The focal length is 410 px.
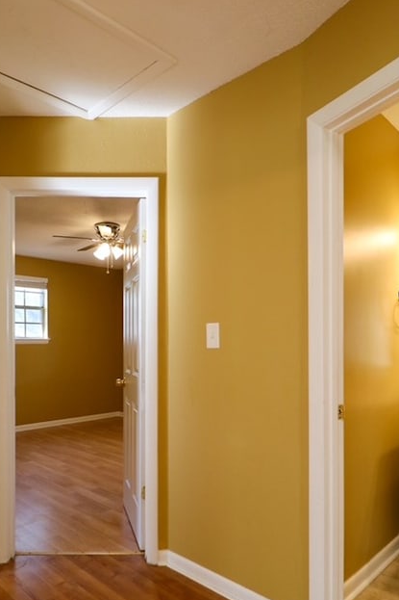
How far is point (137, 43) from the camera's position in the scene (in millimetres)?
1792

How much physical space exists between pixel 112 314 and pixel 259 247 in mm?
5331

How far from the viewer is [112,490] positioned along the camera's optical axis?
3.28 meters

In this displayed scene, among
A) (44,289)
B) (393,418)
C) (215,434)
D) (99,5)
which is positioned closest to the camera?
(99,5)

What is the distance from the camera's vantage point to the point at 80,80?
2.00 m

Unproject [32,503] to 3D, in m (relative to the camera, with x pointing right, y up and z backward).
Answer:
(-1.31, -1.59, -2.93)

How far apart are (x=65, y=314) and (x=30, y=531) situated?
4.12 m

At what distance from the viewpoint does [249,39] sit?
5.92ft

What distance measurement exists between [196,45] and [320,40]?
484 mm

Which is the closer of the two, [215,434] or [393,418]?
[215,434]

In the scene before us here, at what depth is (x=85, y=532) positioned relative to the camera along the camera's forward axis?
2.47 metres

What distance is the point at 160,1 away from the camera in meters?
1.59

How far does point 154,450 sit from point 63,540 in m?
0.92

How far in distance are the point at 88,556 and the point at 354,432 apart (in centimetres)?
164

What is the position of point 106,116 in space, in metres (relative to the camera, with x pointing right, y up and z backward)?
(-0.52, 0.98, -2.34)

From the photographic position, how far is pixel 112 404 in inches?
264

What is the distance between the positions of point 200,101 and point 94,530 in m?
2.62

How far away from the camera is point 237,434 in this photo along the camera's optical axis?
188cm

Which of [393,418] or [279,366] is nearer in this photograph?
[279,366]

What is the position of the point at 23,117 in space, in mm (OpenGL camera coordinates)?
(-969, 973, -2317)

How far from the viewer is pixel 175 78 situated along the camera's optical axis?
6.67 ft

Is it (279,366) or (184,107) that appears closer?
(279,366)

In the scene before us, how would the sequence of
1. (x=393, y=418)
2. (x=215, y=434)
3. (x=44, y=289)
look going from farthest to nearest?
(x=44, y=289)
(x=393, y=418)
(x=215, y=434)
